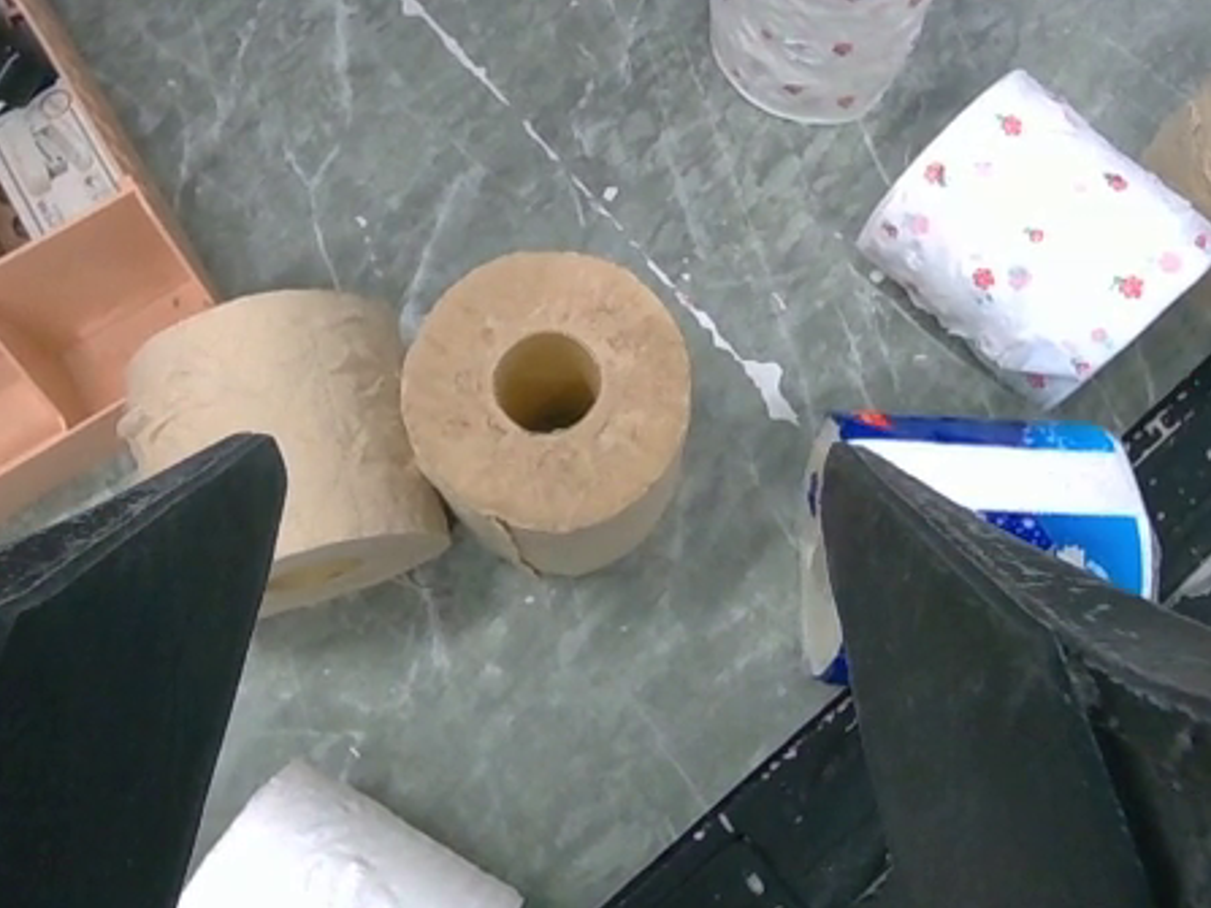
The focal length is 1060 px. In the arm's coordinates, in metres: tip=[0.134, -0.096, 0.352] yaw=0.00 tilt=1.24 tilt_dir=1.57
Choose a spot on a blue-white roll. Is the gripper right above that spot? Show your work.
Blue-white roll: at (1055, 483)
Spot straight below the gripper: (591, 657)
Gap right in the image ≈ 0.170 m
Gap up in the image ≈ 0.055 m
Image right, in the arm's axes = (cos(yaw), sin(yaw)) = (cos(0.00), sin(0.00)) = (1.000, 0.000)
Image up, in the arm's axes = (-sin(yaw), cos(yaw)) = (0.000, 1.000)
Move = gap right * image right + gap up * image up = 0.170 * (1.000, 0.000) + 0.055 * (0.000, 1.000) = (0.170, 0.055) m
New position = tip + move = (0.134, -0.096) + (0.170, 0.055) = (0.304, -0.041) m
Distance to move = sqrt(0.170^2 + 0.055^2) = 0.179 m
Lined up (within 0.02 m)? 0.179 >= 0.02, so no
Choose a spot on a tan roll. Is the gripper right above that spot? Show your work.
Tan roll: at (548, 367)
Spot straight below the gripper: (591, 657)
Gap right in the image ≈ -0.019 m
Gap up in the image ≈ 0.107 m
Image right, in the arm's axes = (cos(yaw), sin(yaw)) = (cos(0.00), sin(0.00)) = (1.000, 0.000)
Image up, in the arm's axes = (-sin(yaw), cos(yaw)) = (0.000, 1.000)
Move = gap right * image right + gap up * image up = -0.019 * (1.000, 0.000) + 0.107 * (0.000, 1.000) = (-0.019, 0.107) m
New position = tip + move = (0.134, -0.096) + (-0.019, 0.107) = (0.115, 0.011) m
Distance to move = sqrt((-0.019)^2 + 0.107^2) = 0.109 m
Lined up (within 0.02 m)? 0.109 >= 0.02, so no
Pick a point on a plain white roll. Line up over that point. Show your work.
Plain white roll: at (318, 882)
Spot straight below the gripper: (591, 657)
Gap right in the image ≈ -0.092 m
Gap up in the image ≈ -0.081 m
Image right, in the arm's axes = (cos(yaw), sin(yaw)) = (cos(0.00), sin(0.00)) = (1.000, 0.000)
Image up, in the arm's axes = (-sin(yaw), cos(yaw)) = (0.000, 1.000)
Move = gap right * image right + gap up * image up = -0.092 * (1.000, 0.000) + (-0.081) * (0.000, 1.000) = (-0.092, -0.081) m
New position = tip + move = (0.134, -0.096) + (-0.092, -0.081) = (0.042, -0.177) m
Distance to move = sqrt((-0.092)^2 + (-0.081)^2) = 0.123 m
Lined up before the move (within 0.02 m)? 0.123 >= 0.02, so no
